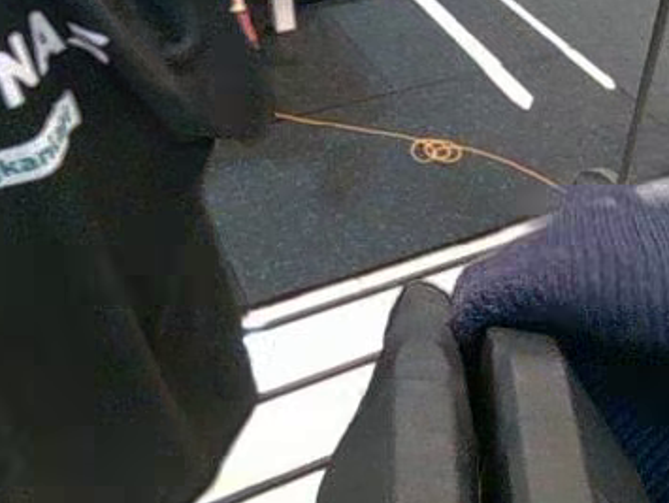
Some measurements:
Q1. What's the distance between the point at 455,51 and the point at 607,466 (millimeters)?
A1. Just about 1636 millimeters.

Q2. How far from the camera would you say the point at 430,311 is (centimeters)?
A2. Roughly 9 centimeters.

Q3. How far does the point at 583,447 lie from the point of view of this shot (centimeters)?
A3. 7 centimeters.

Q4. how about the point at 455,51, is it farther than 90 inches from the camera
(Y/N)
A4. N

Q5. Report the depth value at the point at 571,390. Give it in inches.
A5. 3 inches, roughly.

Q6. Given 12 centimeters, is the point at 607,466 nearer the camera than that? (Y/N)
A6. Y

